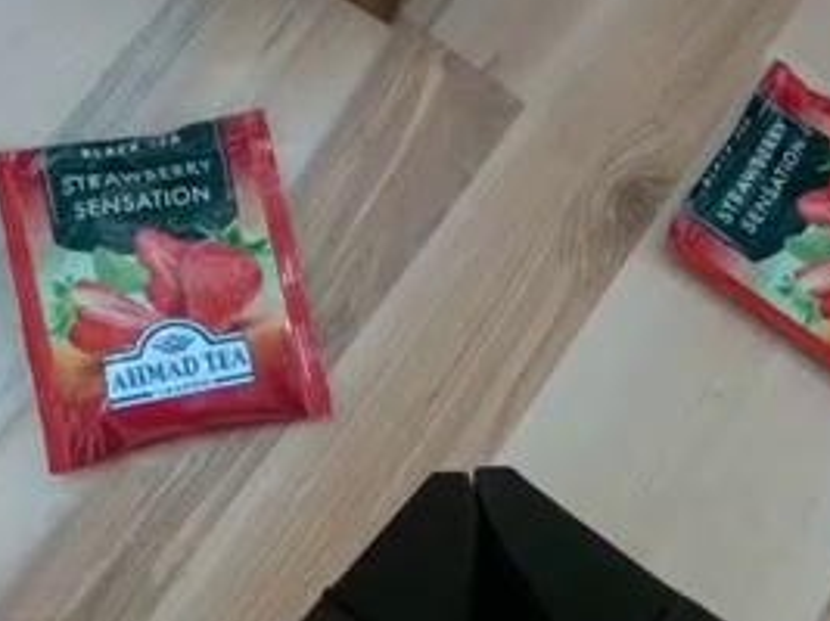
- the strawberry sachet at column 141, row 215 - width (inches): 2.4
